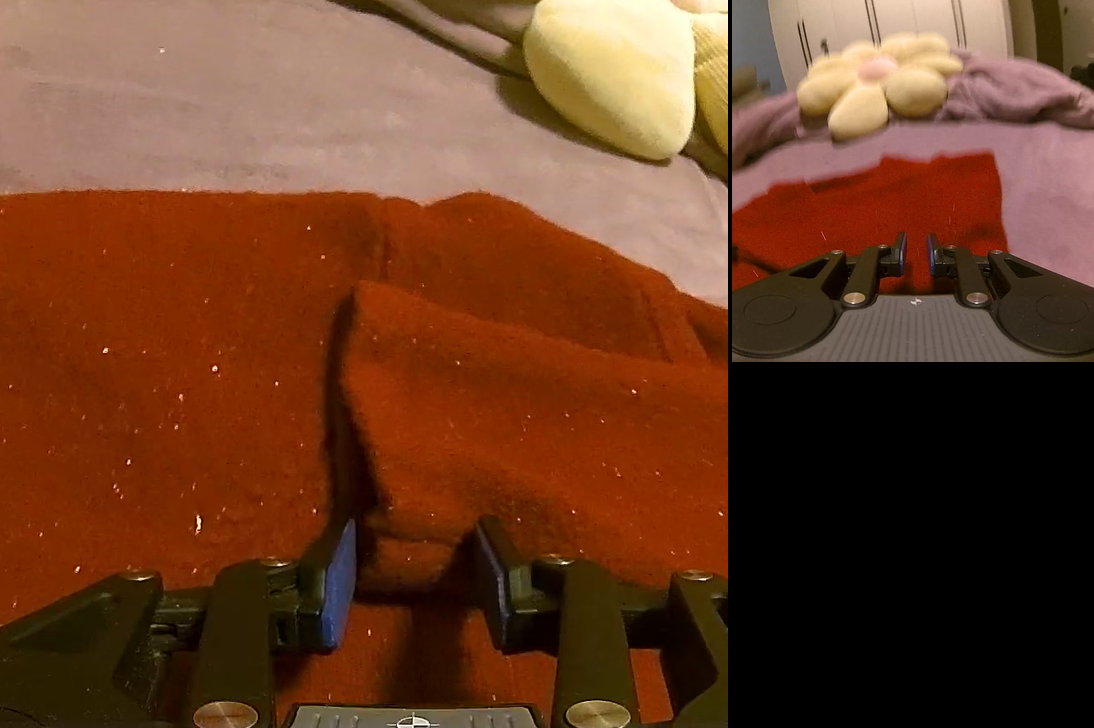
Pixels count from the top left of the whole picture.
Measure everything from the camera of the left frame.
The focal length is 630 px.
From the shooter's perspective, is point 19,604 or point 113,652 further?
point 19,604

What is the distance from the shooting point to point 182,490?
0.153 m

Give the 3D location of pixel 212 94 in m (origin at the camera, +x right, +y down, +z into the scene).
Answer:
(-0.080, -0.140, 0.304)

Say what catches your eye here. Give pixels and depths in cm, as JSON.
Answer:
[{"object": "purple bed cover", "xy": [155, 76], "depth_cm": 30.0}]

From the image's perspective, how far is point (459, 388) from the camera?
0.183 m

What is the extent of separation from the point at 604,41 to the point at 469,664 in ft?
1.398

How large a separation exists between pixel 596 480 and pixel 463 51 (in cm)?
39.1

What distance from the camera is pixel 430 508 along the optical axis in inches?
5.80

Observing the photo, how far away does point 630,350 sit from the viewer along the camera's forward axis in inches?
9.23

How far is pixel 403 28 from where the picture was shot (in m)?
0.443

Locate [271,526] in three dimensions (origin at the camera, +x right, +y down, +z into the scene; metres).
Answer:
(-0.023, 0.040, 0.154)

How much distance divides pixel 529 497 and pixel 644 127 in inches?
14.37

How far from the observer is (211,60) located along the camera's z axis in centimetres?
32.9

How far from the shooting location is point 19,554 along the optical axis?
0.127 metres

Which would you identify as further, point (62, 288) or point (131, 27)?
point (131, 27)

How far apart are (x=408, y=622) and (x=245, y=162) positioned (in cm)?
21.0

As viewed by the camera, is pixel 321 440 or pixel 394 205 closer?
pixel 321 440

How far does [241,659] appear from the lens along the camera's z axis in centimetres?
7.3
